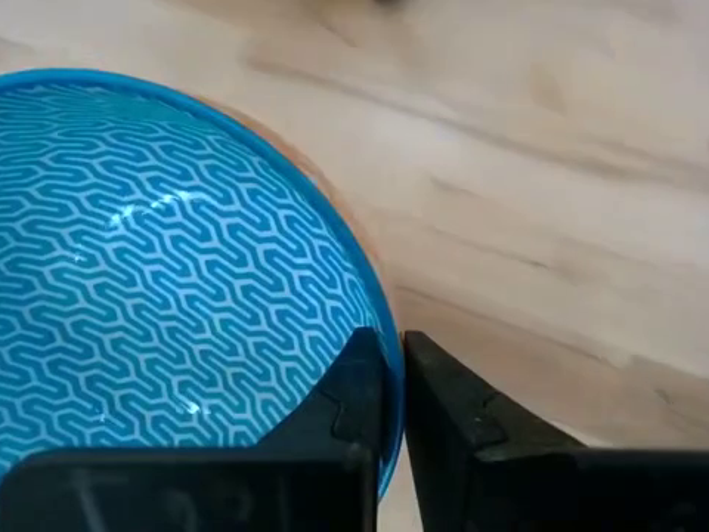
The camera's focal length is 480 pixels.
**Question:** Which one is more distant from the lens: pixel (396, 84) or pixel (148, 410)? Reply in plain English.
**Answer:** pixel (396, 84)

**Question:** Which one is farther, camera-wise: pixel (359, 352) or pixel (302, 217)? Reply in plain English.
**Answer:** Pixel (302, 217) sits farther back.

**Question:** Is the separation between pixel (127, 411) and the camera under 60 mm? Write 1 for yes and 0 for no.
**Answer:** 0

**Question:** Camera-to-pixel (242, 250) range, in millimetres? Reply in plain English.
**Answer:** That's 120 mm.

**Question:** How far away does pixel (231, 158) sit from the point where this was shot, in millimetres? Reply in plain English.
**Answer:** I'd say 114 mm.

